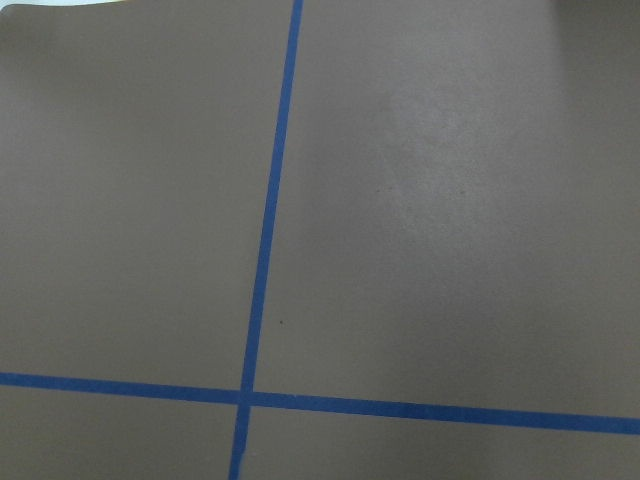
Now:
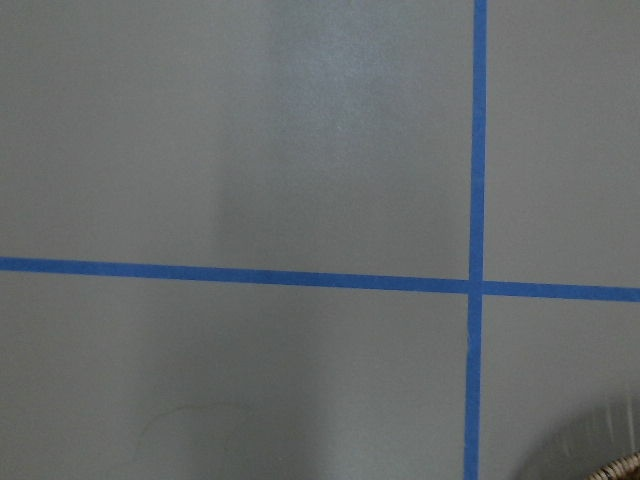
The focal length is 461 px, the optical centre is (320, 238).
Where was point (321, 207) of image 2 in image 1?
out of view
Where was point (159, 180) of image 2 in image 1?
[475, 315]
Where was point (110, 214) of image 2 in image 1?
[427, 351]
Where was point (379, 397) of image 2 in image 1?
out of view
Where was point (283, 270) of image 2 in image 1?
[632, 417]
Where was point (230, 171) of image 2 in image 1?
[551, 305]
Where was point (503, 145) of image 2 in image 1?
out of view
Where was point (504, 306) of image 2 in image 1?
out of view
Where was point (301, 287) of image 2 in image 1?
out of view
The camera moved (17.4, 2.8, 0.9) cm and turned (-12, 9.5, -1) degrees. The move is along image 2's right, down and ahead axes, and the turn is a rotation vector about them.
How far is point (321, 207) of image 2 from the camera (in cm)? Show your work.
Same point in image 1: out of view, so can't triangulate
Estimated depth ≈ 33.9 cm
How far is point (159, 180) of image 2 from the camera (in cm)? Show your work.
Same point in image 1: (475, 315)
Lens distortion: small
Without the rotation = (475, 315) rotated by (12, -9.5, 1) degrees = (392, 218)
Shift in x = 392 - 159 = 233 px
Pixels from centre = 392 - 320 = 72 px
Depth = (focal length × move right - pixels from centre × move ahead) / shift = (461 × 17.4 - 72 × 0.9) / 233 = (8021.4 - 64.8) / 233 = 7956.6 / 233 = 34.1 cm
